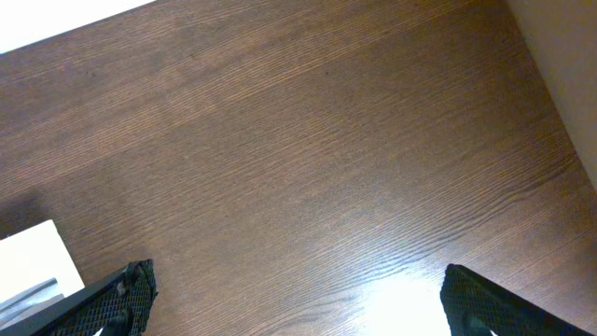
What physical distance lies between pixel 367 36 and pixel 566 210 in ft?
1.176

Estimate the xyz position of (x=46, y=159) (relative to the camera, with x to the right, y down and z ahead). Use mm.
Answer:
(-274, -8, 328)

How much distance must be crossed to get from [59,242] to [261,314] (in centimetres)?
22.0

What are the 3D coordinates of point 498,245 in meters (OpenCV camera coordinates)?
(0.265, 0.103, 0.392)

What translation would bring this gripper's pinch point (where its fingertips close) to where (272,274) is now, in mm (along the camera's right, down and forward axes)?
(-27, 91, 257)

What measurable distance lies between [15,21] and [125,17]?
0.099 metres

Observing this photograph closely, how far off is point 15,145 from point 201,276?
248mm

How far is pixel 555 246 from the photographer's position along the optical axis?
15.85 inches

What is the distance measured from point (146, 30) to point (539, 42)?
0.508 metres

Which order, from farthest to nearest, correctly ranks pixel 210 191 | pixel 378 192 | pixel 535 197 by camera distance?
pixel 535 197, pixel 378 192, pixel 210 191

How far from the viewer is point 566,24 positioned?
0.372 metres

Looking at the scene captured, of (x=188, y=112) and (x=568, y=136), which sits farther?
(x=568, y=136)

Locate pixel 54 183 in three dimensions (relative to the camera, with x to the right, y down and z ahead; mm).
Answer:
(-264, 18, 328)

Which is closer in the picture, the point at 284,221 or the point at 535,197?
the point at 284,221

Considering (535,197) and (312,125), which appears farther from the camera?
(535,197)

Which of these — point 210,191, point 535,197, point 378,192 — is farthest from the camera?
point 535,197

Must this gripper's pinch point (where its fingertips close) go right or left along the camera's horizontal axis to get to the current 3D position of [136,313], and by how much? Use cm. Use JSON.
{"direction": "left", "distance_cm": 4.5}

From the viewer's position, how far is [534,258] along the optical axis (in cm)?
39.7

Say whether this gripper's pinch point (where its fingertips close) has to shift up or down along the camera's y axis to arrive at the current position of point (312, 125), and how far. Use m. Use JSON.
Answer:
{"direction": "up", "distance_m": 0.085}

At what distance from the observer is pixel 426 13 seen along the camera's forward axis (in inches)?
15.71

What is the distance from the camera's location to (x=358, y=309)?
0.363m

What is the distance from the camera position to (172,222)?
0.341m

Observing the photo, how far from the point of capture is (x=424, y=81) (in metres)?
0.392

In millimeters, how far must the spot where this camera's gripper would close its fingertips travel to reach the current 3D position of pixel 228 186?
269

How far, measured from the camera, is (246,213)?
1.156 feet

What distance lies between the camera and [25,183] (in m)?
0.324

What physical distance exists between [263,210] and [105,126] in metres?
0.202
